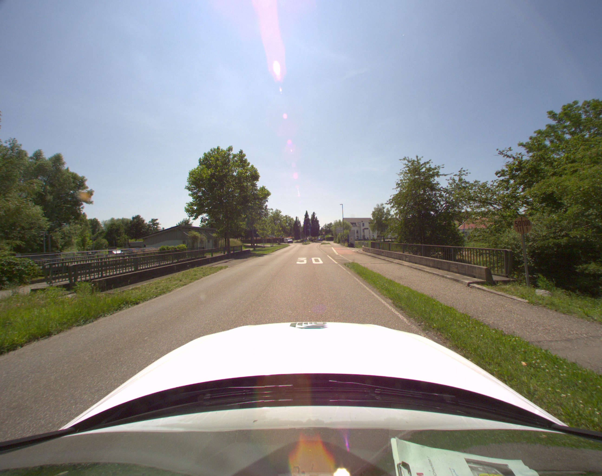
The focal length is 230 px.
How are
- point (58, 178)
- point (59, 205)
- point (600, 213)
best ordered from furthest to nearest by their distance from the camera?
point (59, 205) > point (58, 178) > point (600, 213)

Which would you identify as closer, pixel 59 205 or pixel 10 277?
pixel 10 277

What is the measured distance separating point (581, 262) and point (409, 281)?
411cm

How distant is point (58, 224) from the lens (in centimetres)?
3173

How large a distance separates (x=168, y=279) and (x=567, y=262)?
14.1 meters

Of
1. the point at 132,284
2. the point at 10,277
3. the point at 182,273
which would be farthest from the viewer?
the point at 10,277

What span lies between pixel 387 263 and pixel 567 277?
691 cm

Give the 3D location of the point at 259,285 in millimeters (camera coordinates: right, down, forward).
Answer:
(-1470, 1574, 7294)

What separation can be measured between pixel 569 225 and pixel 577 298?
7.56 ft

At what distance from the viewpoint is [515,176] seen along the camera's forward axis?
8613mm

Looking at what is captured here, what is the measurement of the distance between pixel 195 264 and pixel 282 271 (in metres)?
6.22

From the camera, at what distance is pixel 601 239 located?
563 centimetres

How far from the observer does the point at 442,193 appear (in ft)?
65.7

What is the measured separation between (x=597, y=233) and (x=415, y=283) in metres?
4.46

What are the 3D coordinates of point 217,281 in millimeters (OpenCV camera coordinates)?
(-3316, 1683, 8507)

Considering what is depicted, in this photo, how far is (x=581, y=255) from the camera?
639 cm

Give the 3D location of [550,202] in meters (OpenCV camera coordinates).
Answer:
(9.56, -1.33, 8.79)

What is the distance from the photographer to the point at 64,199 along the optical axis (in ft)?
105

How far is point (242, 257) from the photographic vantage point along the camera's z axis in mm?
20103

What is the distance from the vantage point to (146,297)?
6.38m

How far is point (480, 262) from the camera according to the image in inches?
331

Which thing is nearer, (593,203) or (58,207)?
(593,203)

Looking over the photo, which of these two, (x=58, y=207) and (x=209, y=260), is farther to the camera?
(x=58, y=207)
